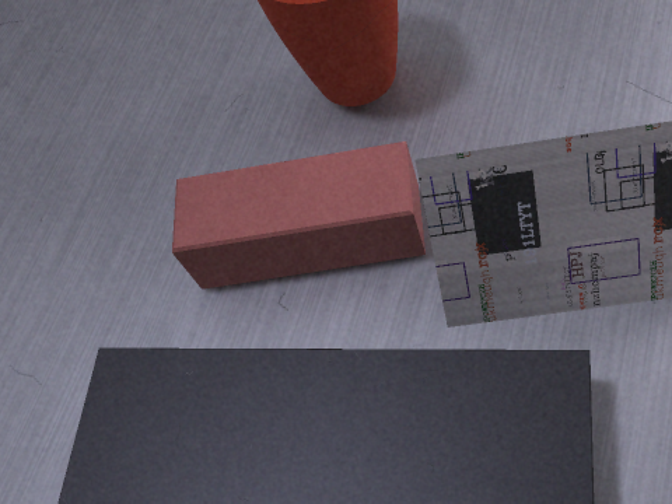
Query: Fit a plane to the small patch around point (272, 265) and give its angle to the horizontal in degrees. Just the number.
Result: 90
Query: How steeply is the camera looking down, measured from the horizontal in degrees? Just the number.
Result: 57
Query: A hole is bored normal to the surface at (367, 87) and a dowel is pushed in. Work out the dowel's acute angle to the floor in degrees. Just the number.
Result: 12
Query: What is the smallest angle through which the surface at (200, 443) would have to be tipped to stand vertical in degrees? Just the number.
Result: 90
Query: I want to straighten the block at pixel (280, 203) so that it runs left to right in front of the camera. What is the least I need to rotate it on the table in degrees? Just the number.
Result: 2
